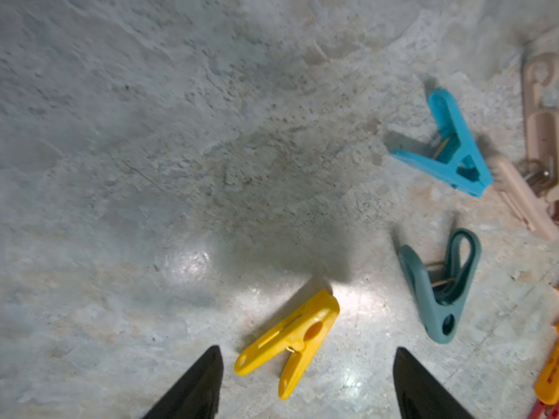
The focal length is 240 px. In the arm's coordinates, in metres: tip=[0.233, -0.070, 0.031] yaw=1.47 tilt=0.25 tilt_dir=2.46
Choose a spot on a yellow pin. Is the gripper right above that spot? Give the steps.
Yellow pin: pixel (298, 334)
Going straight down, the gripper lands at: (303, 328)
Gap right in the picture ≈ -0.003 m
Gap up in the picture ≈ -0.002 m
Picture right, in the arm's axes = (cos(yaw), sin(yaw)) = (cos(1.47), sin(1.47)) = (0.101, 0.995)
Picture up, in the arm's axes = (-sin(yaw), cos(yaw)) = (-0.995, 0.101)
Move = gap right × picture right + gap up × picture up = -0.003 × (0.101, 0.995) + (-0.002) × (-0.995, 0.101) = (0.002, -0.003) m
Goal = tip + move = (0.233, -0.070) + (0.002, -0.003) = (0.235, -0.073) m
Distance to move = √(0.002² + (-0.003)²) = 0.004 m
Lined up (within 0.02 m)? 0.004 < 0.02, so yes
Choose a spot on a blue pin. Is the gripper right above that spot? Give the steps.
Blue pin: pixel (458, 166)
Going straight down, the gripper lands at: (303, 328)
Gap right in the picture ≈ 0.074 m
Gap up in the picture ≈ 0.066 m
Picture right, in the arm's axes = (cos(yaw), sin(yaw)) = (cos(1.47), sin(1.47)) = (0.101, 0.995)
Picture up, in the arm's axes = (-sin(yaw), cos(yaw)) = (-0.995, 0.101)
Move = gap right × picture right + gap up × picture up = 0.074 × (0.101, 0.995) + 0.066 × (-0.995, 0.101) = (-0.058, 0.080) m
Goal = tip + move = (0.233, -0.070) + (-0.058, 0.080) = (0.175, 0.010) m
Distance to move = √((-0.058)² + 0.080²) = 0.099 m
Lined up (within 0.02 m)? 0.099 ≥ 0.02, so no
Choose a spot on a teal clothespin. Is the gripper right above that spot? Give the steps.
Teal clothespin: pixel (441, 297)
Going straight down, the gripper lands at: (303, 328)
Gap right in the picture ≈ 0.069 m
Gap up in the picture ≈ 0.007 m
Picture right, in the arm's axes = (cos(yaw), sin(yaw)) = (cos(1.47), sin(1.47)) = (0.101, 0.995)
Picture up, in the arm's axes = (-sin(yaw), cos(yaw)) = (-0.995, 0.101)
Move = gap right × picture right + gap up × picture up = 0.069 × (0.101, 0.995) + 0.007 × (-0.995, 0.101) = (0.000, 0.069) m
Goal = tip + move = (0.233, -0.070) + (0.000, 0.069) = (0.233, -0.001) m
Distance to move = √(0.000² + 0.069²) = 0.069 m
Lined up (within 0.02 m)? 0.069 ≥ 0.02, so no
